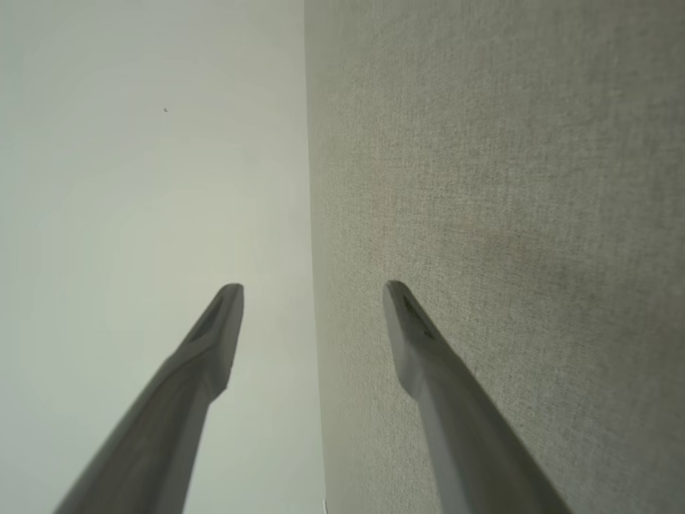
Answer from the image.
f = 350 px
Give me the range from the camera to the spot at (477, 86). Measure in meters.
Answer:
0.133 meters
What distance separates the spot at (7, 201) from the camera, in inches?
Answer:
17.7 inches
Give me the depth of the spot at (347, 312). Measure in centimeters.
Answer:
30.2 centimeters
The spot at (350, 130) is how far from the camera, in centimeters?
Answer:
25.3 centimeters
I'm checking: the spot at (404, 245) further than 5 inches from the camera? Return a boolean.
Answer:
True
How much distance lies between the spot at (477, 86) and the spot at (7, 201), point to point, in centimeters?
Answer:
60.5 centimeters
